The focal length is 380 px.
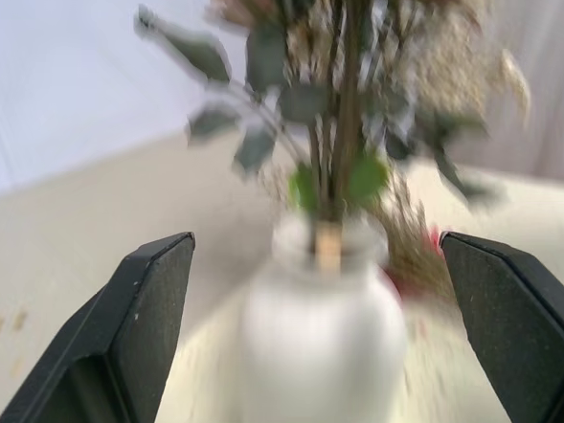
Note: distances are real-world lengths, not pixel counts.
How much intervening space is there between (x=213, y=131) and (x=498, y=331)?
0.149 metres

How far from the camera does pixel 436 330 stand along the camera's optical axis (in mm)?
293

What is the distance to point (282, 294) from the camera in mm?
155

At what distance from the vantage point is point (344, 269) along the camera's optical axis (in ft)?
0.481

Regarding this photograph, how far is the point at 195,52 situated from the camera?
16.9 cm

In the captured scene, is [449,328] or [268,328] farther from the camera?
[449,328]

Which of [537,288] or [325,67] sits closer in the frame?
[537,288]

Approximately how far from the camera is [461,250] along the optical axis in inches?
3.78

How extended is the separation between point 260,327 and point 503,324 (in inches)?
3.93

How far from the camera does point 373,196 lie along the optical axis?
0.159 meters

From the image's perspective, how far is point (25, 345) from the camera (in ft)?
0.909

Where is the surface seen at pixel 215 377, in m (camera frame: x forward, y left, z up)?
(0.255, 0.045, -0.114)

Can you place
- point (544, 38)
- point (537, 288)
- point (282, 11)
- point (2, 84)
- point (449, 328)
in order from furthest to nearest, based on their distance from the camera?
point (544, 38) → point (2, 84) → point (449, 328) → point (282, 11) → point (537, 288)

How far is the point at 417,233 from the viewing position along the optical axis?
291 mm

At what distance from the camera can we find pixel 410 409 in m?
0.234

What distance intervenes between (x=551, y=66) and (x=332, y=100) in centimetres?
96.4

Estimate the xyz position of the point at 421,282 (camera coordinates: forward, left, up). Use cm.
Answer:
(29.7, -11.0, -5.7)

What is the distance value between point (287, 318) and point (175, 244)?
0.073m

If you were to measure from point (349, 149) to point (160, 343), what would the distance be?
0.105 meters

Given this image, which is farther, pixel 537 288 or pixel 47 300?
pixel 47 300

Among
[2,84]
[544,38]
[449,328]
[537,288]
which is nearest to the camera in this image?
[537,288]

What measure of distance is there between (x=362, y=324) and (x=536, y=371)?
3.09 inches

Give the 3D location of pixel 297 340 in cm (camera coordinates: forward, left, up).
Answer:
(14.4, -0.6, -5.0)
